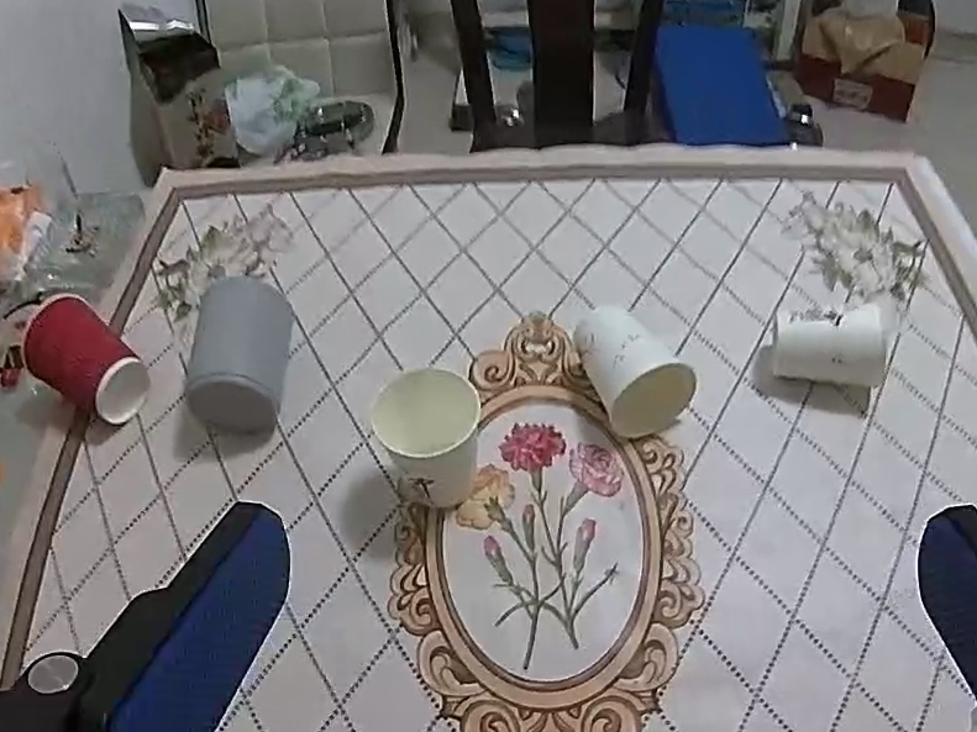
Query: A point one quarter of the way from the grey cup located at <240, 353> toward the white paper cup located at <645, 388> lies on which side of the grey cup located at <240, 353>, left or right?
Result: right
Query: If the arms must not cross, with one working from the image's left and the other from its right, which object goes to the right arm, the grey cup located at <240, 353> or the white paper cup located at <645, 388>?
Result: the white paper cup
